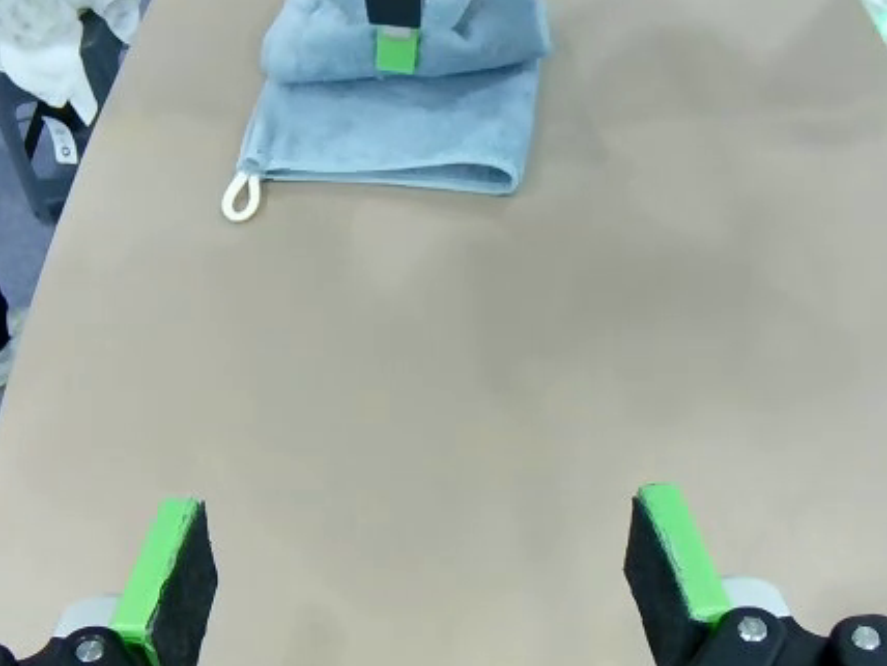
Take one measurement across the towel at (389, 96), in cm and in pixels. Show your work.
True size ≈ 17.9 cm
Endpoints: (257, 102), (535, 90)
Size in the image = √((535 - 257)² + (102 - 90)²) = 278 px
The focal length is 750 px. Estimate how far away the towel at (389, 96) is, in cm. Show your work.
Depth = focal length × true size / size in the image = 750 × 17.9 / 278 = 48.3 cm
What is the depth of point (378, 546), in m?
0.323
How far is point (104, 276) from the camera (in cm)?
40.3
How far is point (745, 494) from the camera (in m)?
0.330
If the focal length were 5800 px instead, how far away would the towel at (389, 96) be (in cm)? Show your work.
Depth = focal length × true size / size in the image = 5800 × 17.9 / 278 = 373.5 cm
